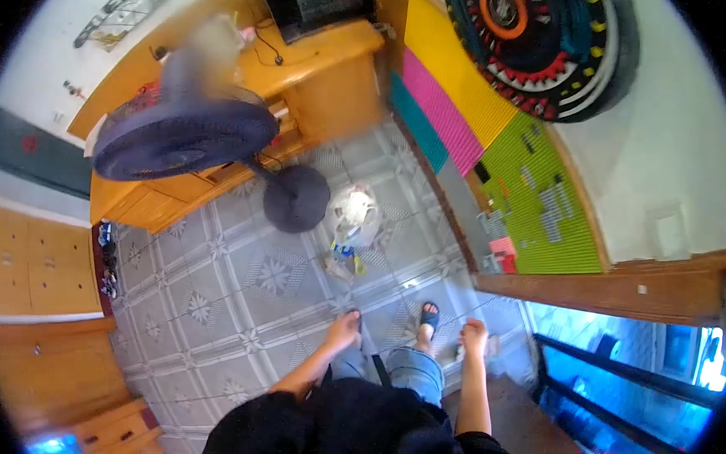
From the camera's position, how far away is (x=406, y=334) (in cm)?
122.4

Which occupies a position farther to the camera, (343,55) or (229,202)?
(229,202)

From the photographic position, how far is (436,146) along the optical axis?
1.00 metres

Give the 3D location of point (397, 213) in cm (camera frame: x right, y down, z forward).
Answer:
(18.2, -7.3, 132.9)

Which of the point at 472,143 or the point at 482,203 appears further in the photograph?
the point at 482,203

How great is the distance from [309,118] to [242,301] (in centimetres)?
106.4

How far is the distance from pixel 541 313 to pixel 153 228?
257.9 cm

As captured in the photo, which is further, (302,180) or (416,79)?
(302,180)

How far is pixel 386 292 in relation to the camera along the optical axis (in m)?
1.28

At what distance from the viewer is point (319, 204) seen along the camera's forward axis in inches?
51.65

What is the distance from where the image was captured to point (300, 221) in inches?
52.13

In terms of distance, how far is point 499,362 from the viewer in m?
1.13

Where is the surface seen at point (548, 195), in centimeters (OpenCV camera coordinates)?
(43.9, -8.1, 48.8)

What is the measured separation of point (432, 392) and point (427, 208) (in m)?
0.97

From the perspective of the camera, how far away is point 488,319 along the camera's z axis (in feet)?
3.96

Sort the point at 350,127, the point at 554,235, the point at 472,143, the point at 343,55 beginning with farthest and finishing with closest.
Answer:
the point at 350,127, the point at 343,55, the point at 472,143, the point at 554,235

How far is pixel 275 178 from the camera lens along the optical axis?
1375 mm

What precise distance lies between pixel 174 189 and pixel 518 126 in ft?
5.60

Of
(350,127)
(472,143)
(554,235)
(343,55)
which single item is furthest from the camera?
(350,127)

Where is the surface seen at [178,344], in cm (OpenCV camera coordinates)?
(-123.5, 76.8, 124.0)

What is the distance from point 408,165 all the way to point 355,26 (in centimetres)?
78.8

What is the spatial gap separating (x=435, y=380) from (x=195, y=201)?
1.60 meters

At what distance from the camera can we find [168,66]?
0.38 m
